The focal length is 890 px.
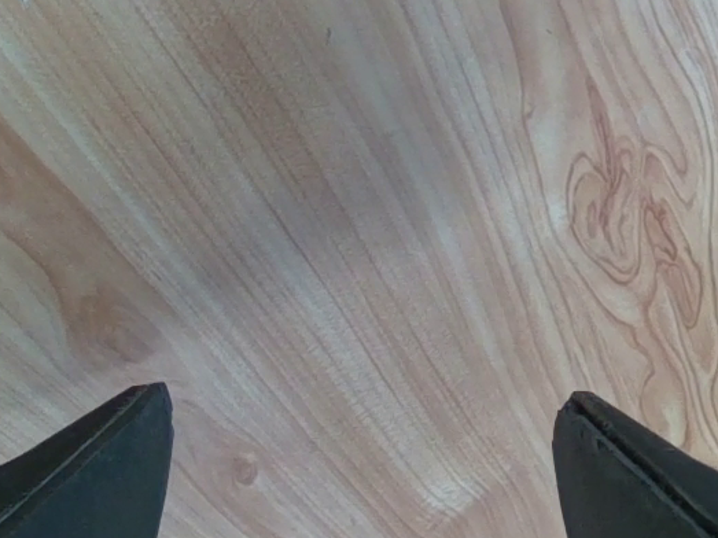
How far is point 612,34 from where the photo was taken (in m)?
0.179

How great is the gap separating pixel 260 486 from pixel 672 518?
0.120 meters

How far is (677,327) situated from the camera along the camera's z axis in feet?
0.800

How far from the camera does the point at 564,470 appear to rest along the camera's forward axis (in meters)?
0.140

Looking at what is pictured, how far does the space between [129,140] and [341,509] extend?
111 millimetres

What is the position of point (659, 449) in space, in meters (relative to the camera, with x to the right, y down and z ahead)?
(0.038, 0.023, 0.110)

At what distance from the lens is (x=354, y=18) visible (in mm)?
150

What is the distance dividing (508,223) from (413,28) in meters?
0.053

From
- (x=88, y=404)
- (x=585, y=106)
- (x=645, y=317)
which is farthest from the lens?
(x=645, y=317)

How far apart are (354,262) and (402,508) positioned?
0.262 feet

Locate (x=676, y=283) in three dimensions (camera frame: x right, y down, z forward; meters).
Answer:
(0.084, 0.004, 0.232)

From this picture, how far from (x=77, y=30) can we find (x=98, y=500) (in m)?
0.067

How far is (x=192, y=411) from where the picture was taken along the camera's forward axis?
17.5 centimetres

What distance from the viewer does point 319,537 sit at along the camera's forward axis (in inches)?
8.42

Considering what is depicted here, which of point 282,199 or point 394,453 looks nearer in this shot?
point 282,199

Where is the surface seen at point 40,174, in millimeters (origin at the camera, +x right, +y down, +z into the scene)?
(-49, -14, 137)

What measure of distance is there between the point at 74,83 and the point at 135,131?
0.040ft

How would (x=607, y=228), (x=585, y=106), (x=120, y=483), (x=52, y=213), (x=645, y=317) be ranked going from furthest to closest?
(x=645, y=317)
(x=607, y=228)
(x=585, y=106)
(x=52, y=213)
(x=120, y=483)

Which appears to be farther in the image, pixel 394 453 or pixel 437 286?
pixel 394 453

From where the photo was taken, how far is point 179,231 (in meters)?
0.154

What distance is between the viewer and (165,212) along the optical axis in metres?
0.151

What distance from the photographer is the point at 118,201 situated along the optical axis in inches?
5.73
